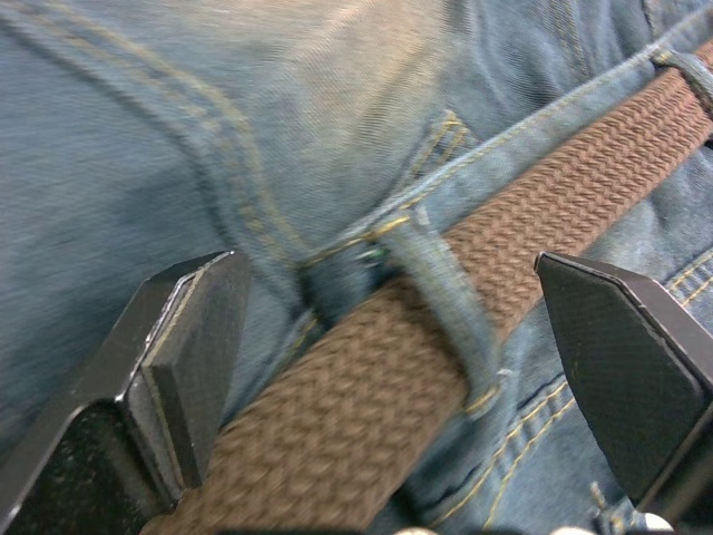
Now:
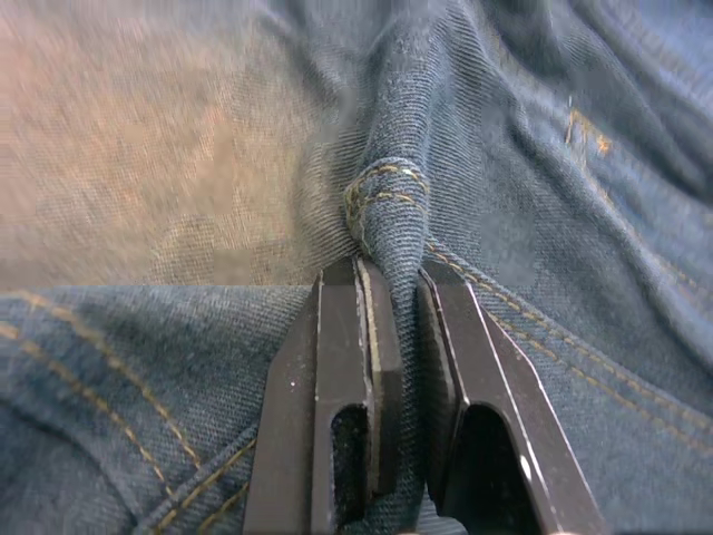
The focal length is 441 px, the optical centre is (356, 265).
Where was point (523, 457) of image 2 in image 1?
out of view
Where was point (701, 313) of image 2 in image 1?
out of view
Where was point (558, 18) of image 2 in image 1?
out of view
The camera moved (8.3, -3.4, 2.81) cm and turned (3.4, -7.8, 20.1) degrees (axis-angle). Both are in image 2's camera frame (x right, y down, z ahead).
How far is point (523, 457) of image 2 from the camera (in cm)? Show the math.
In image 1: out of view, so can't triangulate
Depth by eye ≈ 5.4 cm
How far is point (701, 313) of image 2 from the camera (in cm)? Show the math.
In image 1: out of view, so can't triangulate
Depth by eye ≈ 12.0 cm
